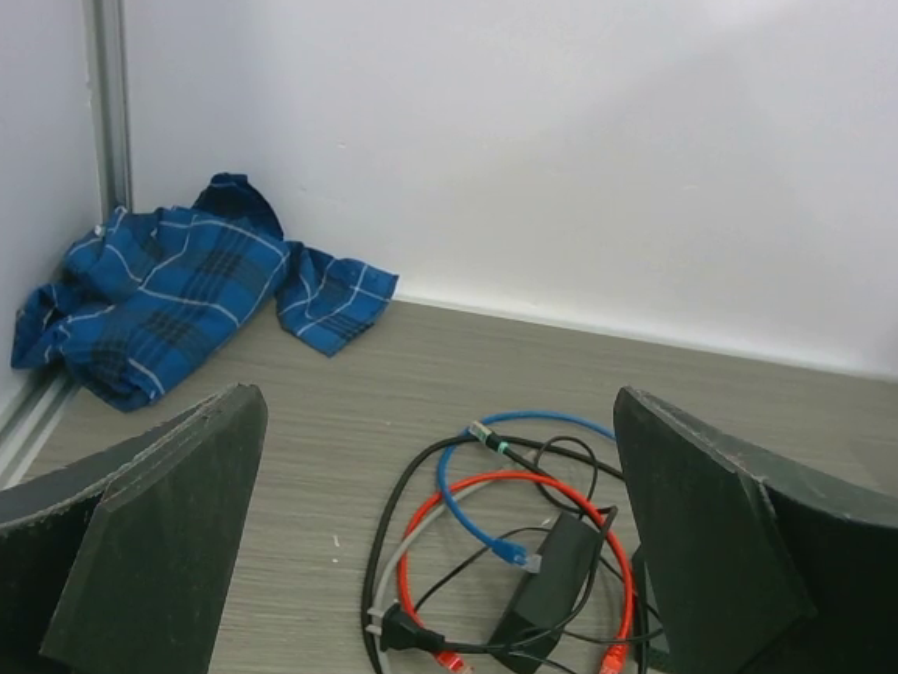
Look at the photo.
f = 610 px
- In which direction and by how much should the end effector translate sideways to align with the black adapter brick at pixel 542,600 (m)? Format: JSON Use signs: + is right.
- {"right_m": 0.064}
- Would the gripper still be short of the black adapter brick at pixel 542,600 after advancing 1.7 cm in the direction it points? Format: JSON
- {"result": true}
